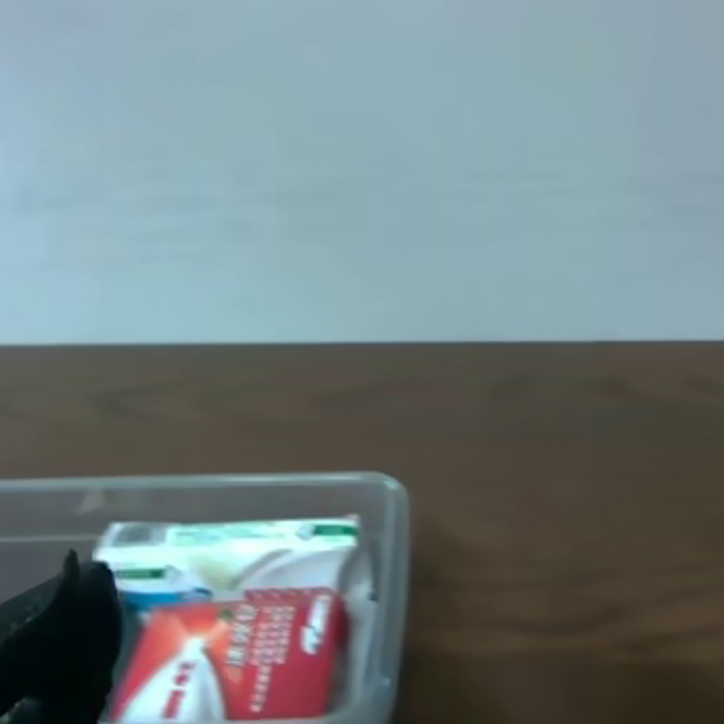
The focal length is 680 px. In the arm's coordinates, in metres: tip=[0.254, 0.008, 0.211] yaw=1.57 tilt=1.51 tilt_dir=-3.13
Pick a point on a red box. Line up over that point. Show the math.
Red box: pixel (235, 660)
Spot straight below the gripper: below the picture
Offset right in the picture: about -0.098 m
Offset up in the picture: about 0.113 m
Picture right, in the arm's axes = (cos(yaw), sin(yaw)) = (cos(1.57), sin(1.57)) = (0.001, 1.000)
Picture up, in the arm's axes = (-sin(yaw), cos(yaw)) = (-1.000, 0.001)
Move = offset right * picture right + offset up * picture up = -0.098 * (0.001, 1.000) + 0.113 * (-1.000, 0.001) = (-0.113, -0.098) m
Target = tip + move = (0.254, 0.008) + (-0.113, -0.098) = (0.141, -0.090) m
Distance to move = sqrt((-0.113)^2 + (-0.098)^2) = 0.150 m
Lined up before the move (within 0.02 m)? 0.150 >= 0.02, so no
